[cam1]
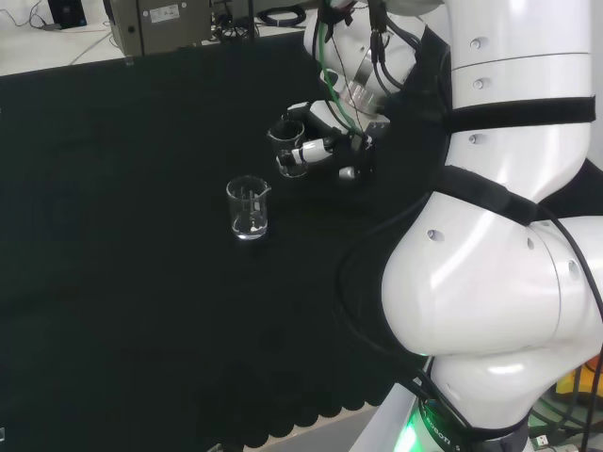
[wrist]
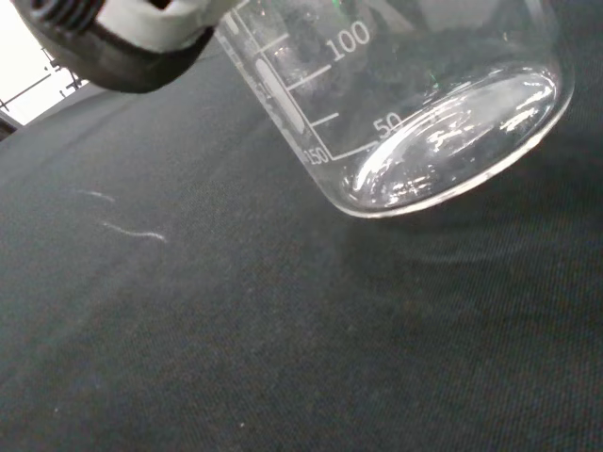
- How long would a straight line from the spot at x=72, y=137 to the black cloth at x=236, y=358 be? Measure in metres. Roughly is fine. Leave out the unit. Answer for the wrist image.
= 0.39
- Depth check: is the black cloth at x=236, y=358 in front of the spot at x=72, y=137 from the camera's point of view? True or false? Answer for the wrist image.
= true
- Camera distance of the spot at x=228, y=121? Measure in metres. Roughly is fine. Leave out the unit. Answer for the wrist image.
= 0.30
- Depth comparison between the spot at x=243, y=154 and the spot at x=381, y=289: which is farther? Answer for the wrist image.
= spot at x=243, y=154
